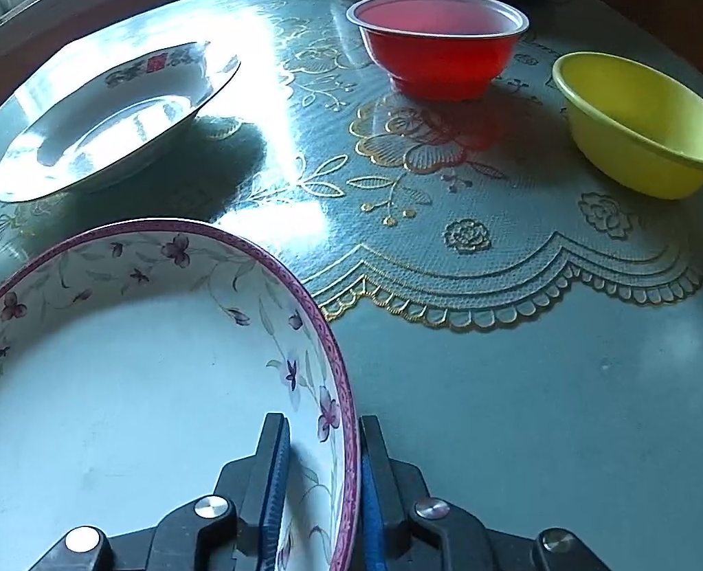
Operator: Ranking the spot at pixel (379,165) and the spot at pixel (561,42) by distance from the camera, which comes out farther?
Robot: the spot at pixel (561,42)
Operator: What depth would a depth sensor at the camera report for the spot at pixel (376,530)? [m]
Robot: 0.074 m
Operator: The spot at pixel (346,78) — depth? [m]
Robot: 0.302 m
